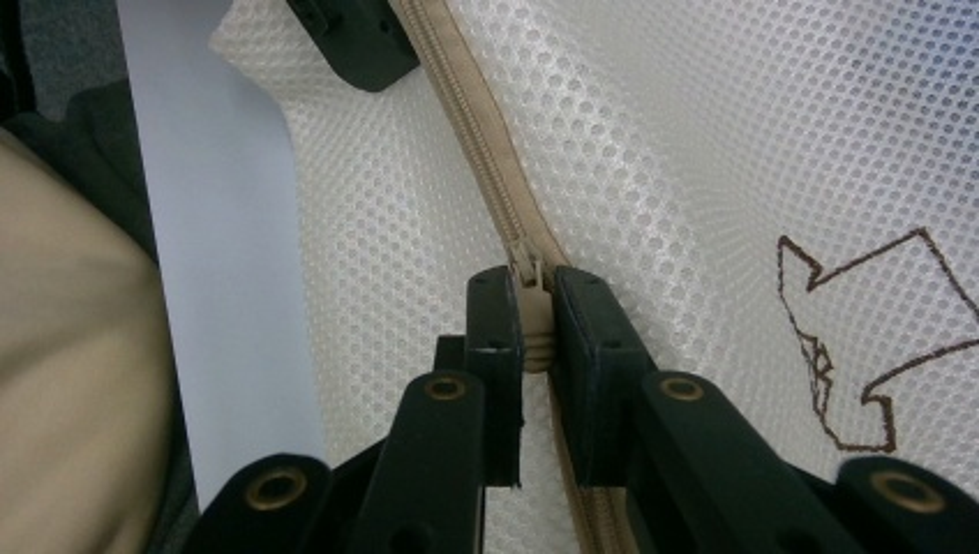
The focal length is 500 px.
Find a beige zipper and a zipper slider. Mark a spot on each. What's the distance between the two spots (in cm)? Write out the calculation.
Beige zipper: at (534, 255), depth ≈ 9.8 cm
Zipper slider: at (534, 305), depth ≈ 9.3 cm
Gap across the image ≈ 1.0 cm
Depth gap = 9.8 - 9.3 = 0.5 cm
Distance = sqrt(gap across the image^2 + depth gap^2) = sqrt(1.0^2 + 0.5^2) = 1.1 cm
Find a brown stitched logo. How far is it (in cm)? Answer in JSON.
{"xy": [899, 282], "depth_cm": 12.4}
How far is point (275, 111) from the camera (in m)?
0.167
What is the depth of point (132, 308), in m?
0.212
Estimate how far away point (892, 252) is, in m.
0.126
